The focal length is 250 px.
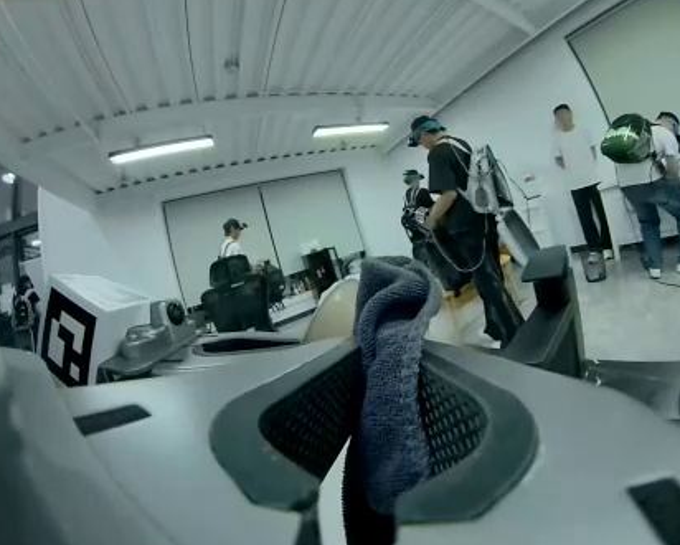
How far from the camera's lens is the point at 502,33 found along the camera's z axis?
1.670 m

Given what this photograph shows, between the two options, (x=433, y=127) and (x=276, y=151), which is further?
(x=276, y=151)

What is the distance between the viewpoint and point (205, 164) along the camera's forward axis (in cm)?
361.0

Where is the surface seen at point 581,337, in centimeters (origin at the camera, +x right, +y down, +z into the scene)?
(28.0, 9.6, 22.1)

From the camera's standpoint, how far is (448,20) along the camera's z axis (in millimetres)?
1506

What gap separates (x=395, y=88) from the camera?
8.844 feet

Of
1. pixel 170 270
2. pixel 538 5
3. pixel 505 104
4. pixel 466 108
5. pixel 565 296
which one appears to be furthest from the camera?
pixel 170 270

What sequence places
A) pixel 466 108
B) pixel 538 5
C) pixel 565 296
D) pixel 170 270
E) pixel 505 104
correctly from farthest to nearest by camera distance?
pixel 170 270
pixel 466 108
pixel 505 104
pixel 538 5
pixel 565 296

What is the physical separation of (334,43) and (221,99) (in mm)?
1333

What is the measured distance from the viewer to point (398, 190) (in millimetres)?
4930

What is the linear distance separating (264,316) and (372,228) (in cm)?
331.5

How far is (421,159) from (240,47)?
11.151 ft

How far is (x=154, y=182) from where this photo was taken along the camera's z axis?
353.4 cm

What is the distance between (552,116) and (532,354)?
3.411m

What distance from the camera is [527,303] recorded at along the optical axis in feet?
6.243

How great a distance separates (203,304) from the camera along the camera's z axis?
1.675m

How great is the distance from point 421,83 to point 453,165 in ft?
8.197

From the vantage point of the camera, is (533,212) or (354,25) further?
(533,212)

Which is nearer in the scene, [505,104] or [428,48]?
[428,48]

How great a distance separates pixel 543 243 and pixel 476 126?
6.286 feet

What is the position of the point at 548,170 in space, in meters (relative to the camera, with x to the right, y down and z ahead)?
(2.506, -1.116, 2.187)

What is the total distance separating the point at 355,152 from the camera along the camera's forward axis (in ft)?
15.094

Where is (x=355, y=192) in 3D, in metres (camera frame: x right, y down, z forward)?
(0.286, -1.552, 4.678)
